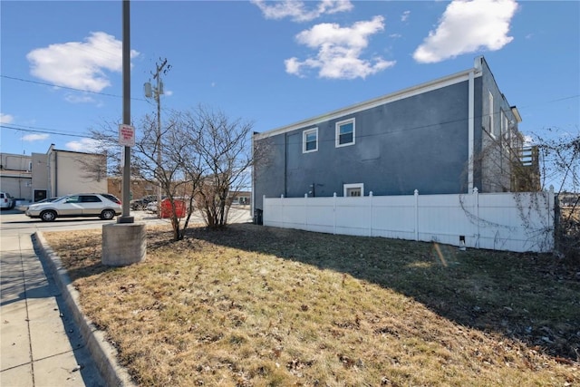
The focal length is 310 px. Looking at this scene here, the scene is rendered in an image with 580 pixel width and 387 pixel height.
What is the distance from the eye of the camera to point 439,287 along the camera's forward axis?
4789 mm

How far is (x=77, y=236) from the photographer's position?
980 cm

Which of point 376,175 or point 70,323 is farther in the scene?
point 376,175

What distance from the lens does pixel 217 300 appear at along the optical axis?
3988 millimetres

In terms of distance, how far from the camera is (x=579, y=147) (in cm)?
603

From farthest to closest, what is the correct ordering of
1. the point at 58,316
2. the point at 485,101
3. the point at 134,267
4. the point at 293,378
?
1. the point at 485,101
2. the point at 134,267
3. the point at 58,316
4. the point at 293,378

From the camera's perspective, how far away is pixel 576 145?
6.05 meters

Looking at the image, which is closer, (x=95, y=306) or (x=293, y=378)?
(x=293, y=378)

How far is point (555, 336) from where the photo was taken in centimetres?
334

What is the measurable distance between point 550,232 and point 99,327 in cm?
853

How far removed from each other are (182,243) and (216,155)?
321 centimetres

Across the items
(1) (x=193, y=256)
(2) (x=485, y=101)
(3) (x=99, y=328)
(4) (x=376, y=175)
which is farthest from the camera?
(4) (x=376, y=175)

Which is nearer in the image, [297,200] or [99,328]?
[99,328]

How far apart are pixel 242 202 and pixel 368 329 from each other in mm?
17247

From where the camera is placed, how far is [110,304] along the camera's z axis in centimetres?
385

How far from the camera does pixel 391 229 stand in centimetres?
978

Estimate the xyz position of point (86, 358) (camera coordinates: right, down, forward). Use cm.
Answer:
(-196, 159, 298)

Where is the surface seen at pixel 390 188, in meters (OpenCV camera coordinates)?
(3.80, -0.17, 11.70)

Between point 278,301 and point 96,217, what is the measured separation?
61.2 ft

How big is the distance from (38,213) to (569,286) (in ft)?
68.3

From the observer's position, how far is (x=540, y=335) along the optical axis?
3369mm

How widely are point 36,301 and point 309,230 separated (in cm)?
890

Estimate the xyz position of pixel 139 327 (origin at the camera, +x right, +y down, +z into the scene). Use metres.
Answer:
(-1.58, 1.41, 3.23)
